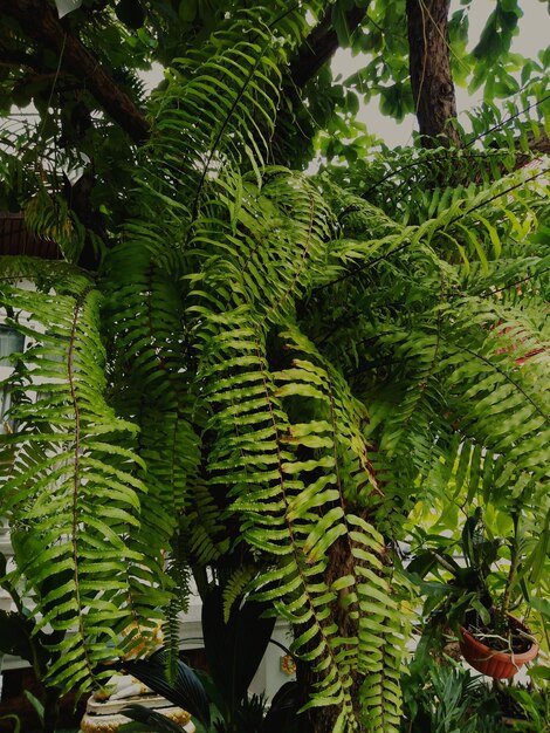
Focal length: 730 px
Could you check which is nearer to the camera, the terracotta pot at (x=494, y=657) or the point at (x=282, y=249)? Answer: The point at (x=282, y=249)
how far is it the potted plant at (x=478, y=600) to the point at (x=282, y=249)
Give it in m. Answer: Approx. 1.34 m
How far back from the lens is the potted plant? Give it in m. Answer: Approx. 2.14 m
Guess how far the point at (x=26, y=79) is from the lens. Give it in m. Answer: Approx. 2.06 m
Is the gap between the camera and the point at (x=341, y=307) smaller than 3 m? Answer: Yes
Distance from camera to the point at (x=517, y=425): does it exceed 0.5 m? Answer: Yes
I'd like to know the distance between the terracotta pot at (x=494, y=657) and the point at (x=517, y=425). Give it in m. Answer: Approx. 1.07 m
